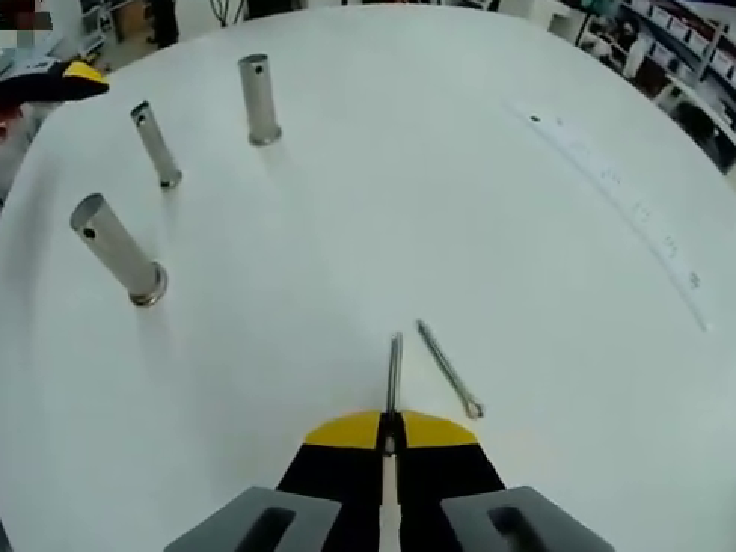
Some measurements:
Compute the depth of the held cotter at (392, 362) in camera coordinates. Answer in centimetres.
approximately 13.9 centimetres
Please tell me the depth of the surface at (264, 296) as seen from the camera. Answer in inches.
approximately 6.0 inches
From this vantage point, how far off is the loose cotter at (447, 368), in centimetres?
approximately 13.7 centimetres
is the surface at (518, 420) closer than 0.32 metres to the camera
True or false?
true
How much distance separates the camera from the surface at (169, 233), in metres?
approximately 0.168 metres
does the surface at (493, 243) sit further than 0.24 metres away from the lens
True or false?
false
